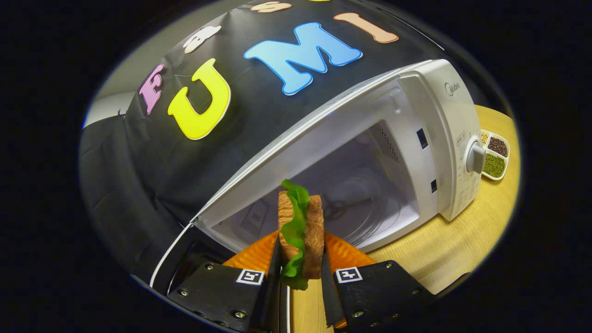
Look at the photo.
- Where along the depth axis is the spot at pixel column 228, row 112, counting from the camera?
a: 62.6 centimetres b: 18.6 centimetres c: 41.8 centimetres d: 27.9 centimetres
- c: 41.8 centimetres
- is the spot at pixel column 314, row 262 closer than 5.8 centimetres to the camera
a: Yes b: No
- b: No
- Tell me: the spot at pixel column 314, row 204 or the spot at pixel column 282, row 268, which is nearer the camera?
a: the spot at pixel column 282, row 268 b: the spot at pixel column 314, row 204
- a: the spot at pixel column 282, row 268
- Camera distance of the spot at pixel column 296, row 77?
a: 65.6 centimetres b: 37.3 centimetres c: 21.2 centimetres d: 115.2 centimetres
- b: 37.3 centimetres
